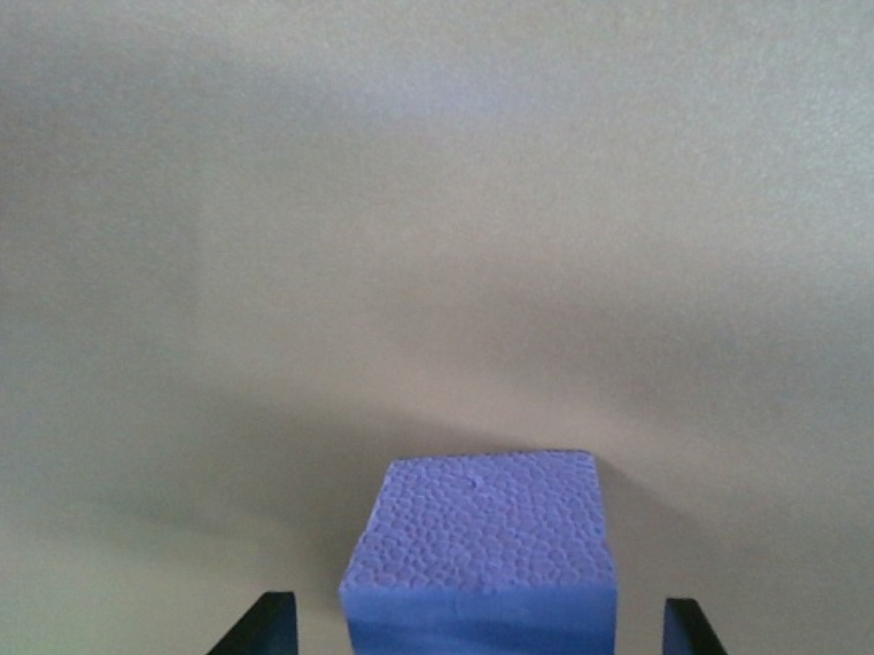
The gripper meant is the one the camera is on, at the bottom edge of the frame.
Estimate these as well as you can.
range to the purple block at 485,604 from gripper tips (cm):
3.6
